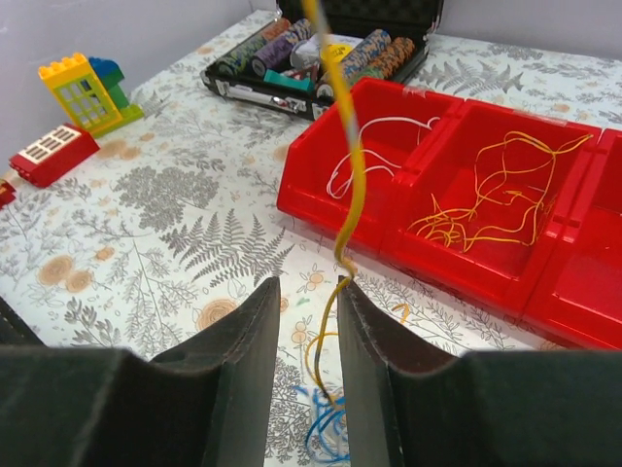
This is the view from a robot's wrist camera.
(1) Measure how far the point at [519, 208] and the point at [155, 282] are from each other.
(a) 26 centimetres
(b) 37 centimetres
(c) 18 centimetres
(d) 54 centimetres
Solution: (b)
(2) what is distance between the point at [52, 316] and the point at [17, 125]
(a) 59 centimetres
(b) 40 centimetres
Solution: (b)
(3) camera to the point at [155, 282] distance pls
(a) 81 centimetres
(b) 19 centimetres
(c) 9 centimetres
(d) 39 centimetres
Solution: (d)
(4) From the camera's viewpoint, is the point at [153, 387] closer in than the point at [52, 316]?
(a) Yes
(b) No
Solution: (a)
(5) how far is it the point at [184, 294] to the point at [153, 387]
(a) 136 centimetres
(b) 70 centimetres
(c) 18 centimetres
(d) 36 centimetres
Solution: (d)
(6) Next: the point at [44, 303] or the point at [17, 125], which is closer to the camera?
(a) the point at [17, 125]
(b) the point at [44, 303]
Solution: (b)
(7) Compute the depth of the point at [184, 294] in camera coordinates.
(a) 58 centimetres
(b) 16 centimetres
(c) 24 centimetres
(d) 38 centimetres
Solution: (d)
